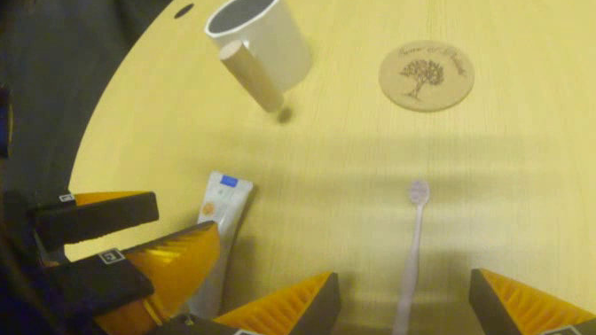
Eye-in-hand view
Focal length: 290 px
1. The coaster at 427,75 is how far from the camera?
(A) 23.2 cm
(B) 101.8 cm
(C) 213.3 cm
(D) 48.6 cm
A
2. Checking: how far is the toothbrush at 406,276 from my camera right now?
(A) 4.5 cm
(B) 2.2 cm
(C) 9.0 cm
(D) 18.0 cm
D
3. I'm trying to tell which is farther from the camera, point 458,215 or point 385,76.
(A) point 458,215
(B) point 385,76
B
